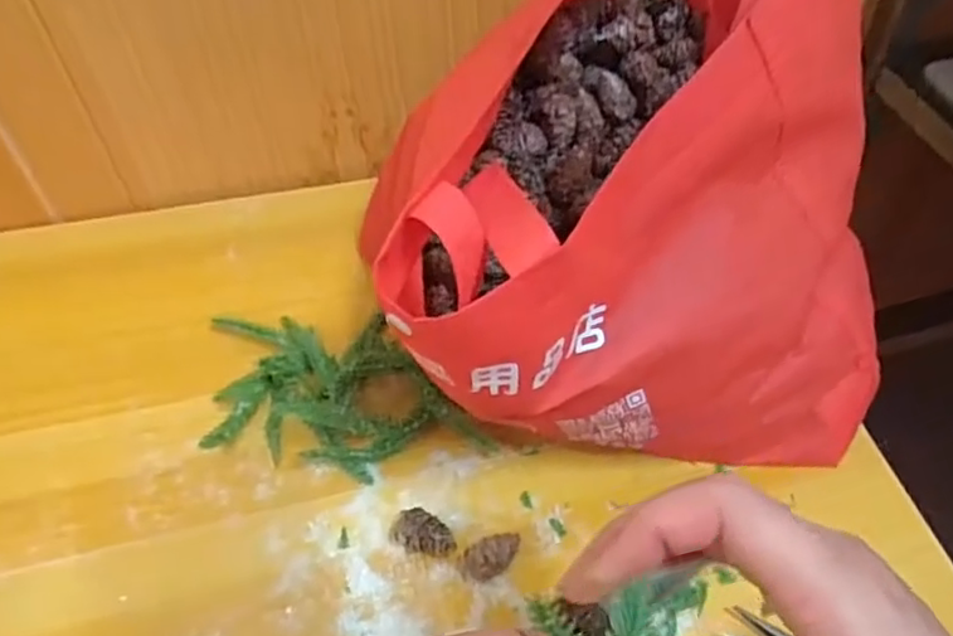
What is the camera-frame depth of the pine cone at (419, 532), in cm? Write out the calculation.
Opposite edges: (396, 519), (453, 551)
True size parallel to the image plane ≈ 3.8 cm
Apparent size = √((453 − 396)² + (551 − 519)²) = 65 px
Focal length ≈ 770 px
Distance = focal length × true size / apparent size = 770 × 3.8 / 65 = 45.0 cm
